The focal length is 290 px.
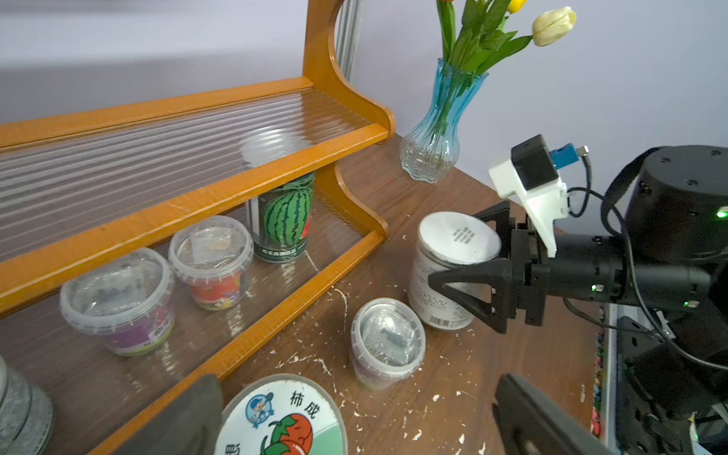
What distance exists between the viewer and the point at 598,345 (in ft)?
1.316

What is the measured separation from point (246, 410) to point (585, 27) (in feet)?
2.178

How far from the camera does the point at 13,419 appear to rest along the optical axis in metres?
0.166

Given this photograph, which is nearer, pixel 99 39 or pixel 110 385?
pixel 110 385

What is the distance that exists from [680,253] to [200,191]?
12.92 inches

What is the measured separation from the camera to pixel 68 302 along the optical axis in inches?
7.73

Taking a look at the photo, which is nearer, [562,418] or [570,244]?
[562,418]

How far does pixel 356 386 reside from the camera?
28.6 cm

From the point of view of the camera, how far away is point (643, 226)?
8.21 inches

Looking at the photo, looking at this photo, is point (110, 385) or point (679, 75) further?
point (679, 75)

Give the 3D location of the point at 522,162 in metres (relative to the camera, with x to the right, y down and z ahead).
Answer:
(0.129, -0.050, 0.239)

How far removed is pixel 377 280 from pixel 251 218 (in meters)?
0.175

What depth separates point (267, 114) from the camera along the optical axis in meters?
0.294

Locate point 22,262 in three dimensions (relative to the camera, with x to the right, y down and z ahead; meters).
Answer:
(-0.165, 0.016, 0.133)

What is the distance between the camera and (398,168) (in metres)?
0.584

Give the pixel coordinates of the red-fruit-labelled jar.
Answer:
(283,434)

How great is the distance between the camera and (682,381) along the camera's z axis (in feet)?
1.016

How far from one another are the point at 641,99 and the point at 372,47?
1.719ft
